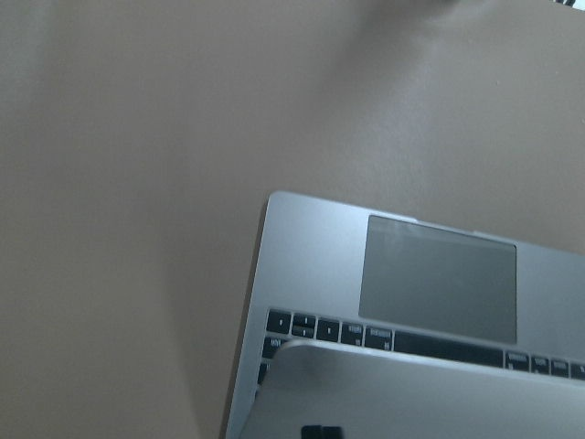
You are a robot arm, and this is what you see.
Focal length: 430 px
So how far away from us is pixel column 40, row 411 in this picture, in m? Answer: 0.283 m.
So how far away from us is pixel column 266, row 170 in this picture, in m? Answer: 0.356 m.
So how far away from us is pixel column 343, row 141 in this picture, in m? Answer: 0.376 m.
So how far away from us is pixel column 79, row 120 in this picture, in m? Answer: 0.337 m.
So how far away from us is pixel column 303, row 27 in this picture, in m? Answer: 0.399 m.
So how far away from us is pixel column 186, row 23 in this picture, in m? Answer: 0.377 m.
